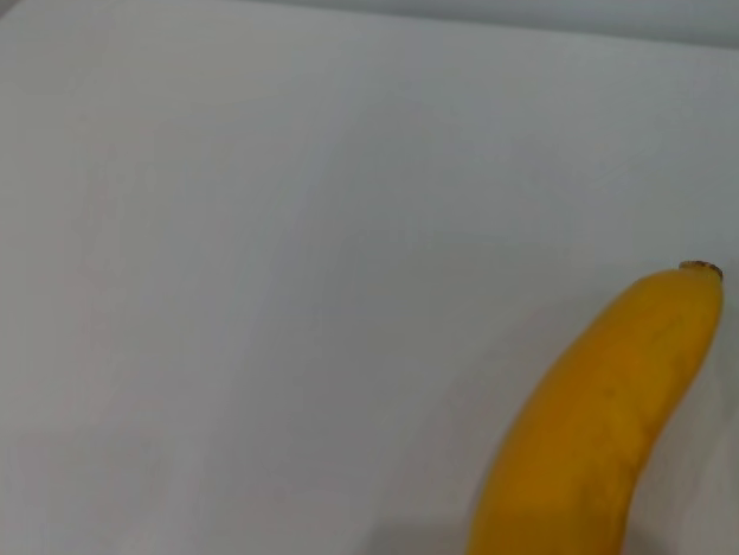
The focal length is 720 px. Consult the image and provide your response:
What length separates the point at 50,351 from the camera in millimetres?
286

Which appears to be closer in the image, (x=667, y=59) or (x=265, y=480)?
(x=265, y=480)

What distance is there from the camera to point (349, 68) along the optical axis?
0.40m

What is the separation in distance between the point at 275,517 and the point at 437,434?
0.07 m

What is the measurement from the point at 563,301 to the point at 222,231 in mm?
151

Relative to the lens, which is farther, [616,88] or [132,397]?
[616,88]

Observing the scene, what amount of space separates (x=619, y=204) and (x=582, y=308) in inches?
2.51

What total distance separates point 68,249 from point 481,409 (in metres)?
0.19

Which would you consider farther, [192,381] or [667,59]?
[667,59]

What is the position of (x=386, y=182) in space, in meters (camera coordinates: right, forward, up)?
(0.008, 0.342, 0.045)

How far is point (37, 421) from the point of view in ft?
0.88

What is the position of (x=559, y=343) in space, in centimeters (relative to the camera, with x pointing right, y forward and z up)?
(7.5, 28.9, -2.6)

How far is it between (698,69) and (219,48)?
26.1cm

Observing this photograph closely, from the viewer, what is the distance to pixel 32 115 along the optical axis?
37.2cm

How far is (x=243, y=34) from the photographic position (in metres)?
0.41

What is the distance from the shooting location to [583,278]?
308 mm

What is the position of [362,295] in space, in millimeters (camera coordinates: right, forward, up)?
(-3, 302, -8)

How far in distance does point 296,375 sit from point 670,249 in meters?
0.17

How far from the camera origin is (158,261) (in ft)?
1.03

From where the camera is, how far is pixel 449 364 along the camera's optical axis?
0.28 m

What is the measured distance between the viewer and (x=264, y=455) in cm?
25.9
